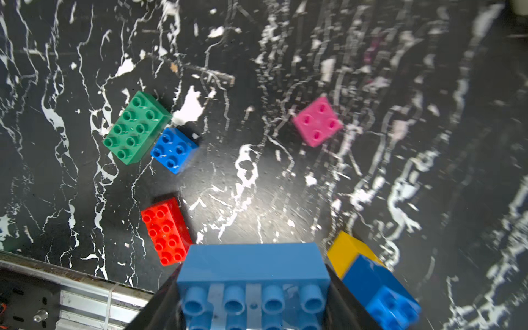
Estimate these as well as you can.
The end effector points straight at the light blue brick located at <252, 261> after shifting 0.002 m to the left and 0.021 m up.
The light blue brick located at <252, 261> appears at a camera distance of 0.077 m.
